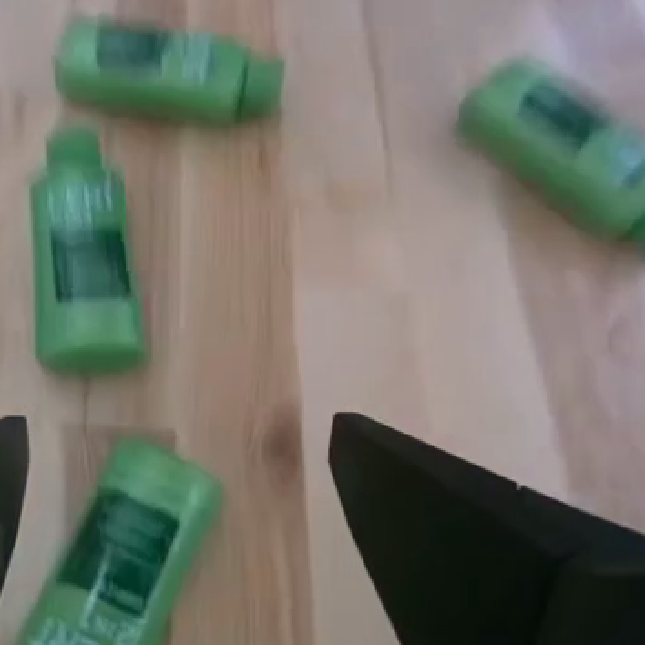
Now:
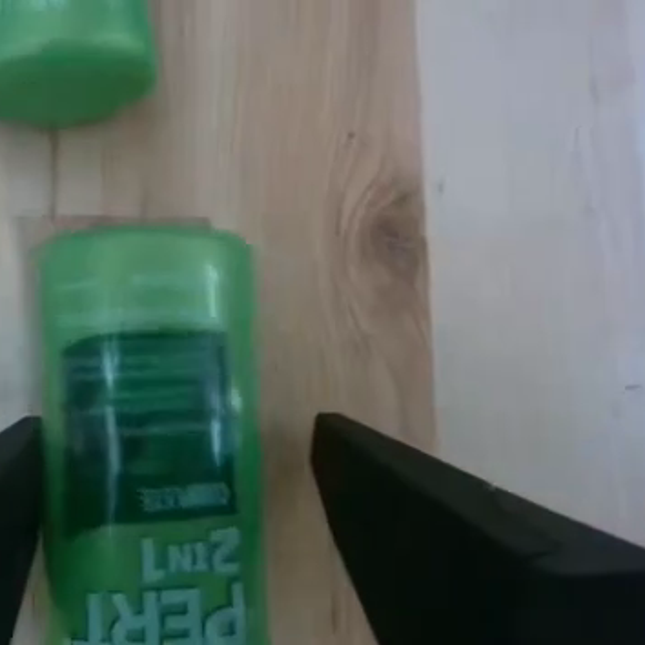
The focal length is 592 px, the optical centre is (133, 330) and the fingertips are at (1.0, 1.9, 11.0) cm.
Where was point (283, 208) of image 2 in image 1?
[218, 426]
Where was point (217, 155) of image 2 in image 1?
[180, 393]
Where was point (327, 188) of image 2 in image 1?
[244, 416]
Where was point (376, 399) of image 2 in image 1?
[273, 551]
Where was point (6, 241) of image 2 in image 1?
[56, 439]
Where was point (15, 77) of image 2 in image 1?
[70, 357]
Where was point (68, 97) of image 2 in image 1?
[97, 365]
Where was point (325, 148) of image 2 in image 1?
[244, 393]
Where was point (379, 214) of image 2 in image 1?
[275, 432]
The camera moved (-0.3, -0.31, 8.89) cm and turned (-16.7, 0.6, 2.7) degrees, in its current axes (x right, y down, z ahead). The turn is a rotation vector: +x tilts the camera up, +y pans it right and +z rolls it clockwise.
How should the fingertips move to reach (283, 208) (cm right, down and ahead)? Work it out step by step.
Match in image 1: (218, 426)
Lens distortion: small
Without the rotation = (218, 426) rotated by (16.7, -0.6, -2.7) degrees = (212, 248)
Disparity in x = 212 − 283 = -71 px
Pixels from centre = 212 − 133 = 79 px
Depth = (focal length × move right − pixels from centre × move ahead) / disparity = (592 × (-0.3) − 79 × 8.89) / (-71) = (-177.6 − 702.31) / (-71) = -879.91 / (-71) = 12.4 cm
Right of the camera = (x − centre x) × depth / focal length = (283 − 133) × 12.4 / 592 = 3.1 cm
Down from the camera = (y − centre y) × depth / focal length = (208 − 330) × 12.4 / 592 = -2.6 cm
From the fingertips = (right, down, depth) − fingertips = (3.1, -2.6, 12.4) − (1.0, 1.9, 11.0) = (2.1, -4.5, 1.4) cm
Between the fingers? no
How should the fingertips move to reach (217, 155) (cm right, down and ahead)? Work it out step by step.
Match in image 1: (180, 393)
Lens distortion: small
Without the rotation = (180, 393) rotated by (16.7, -0.6, -2.7) degrees = (173, 217)
Disparity in y = 217 − 155 = 62 px
Pixels from centre = 217 − 330 = -113 px
Depth = (focal length × move down − pixels from centre × move ahead) / disparity = (592 × (-0.31) − (-113) × 8.89) / 62 = (-183.52 − (-1004.57)) / 62 = 821.05 / 62 = 13.2 cm
Right of the camera = (x − centre x) × depth / focal length = (217 − 133) × 13.2 / 592 = 1.9 cm
Down from the camera = (y − centre y) × depth / focal length = (155 − 330) × 13.2 / 592 = -3.9 cm
From the fingertips = (right, down, depth) − fingertips = (1.9, -3.9, 13.2) − (1.0, 1.9, 11.0) = (0.9, -5.8, 2.2) cm
Between the fingers? no
